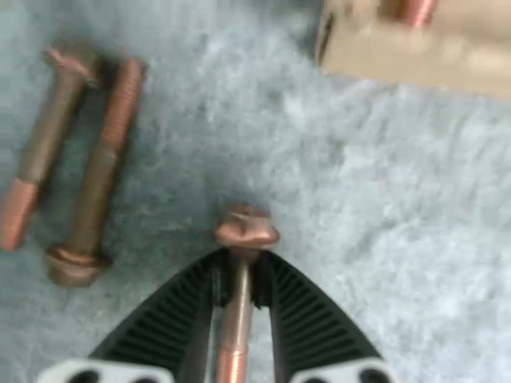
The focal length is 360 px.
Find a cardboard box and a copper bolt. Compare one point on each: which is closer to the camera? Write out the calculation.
Cardboard box: pixel (461, 51), depth ≈ 6.6 cm
Copper bolt: pixel (245, 230), depth ≈ 10.3 cm
Depths: 6.6 < 10.3
Answer: cardboard box
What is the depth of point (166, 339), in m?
0.09
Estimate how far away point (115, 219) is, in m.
0.12
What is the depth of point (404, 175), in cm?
11.4
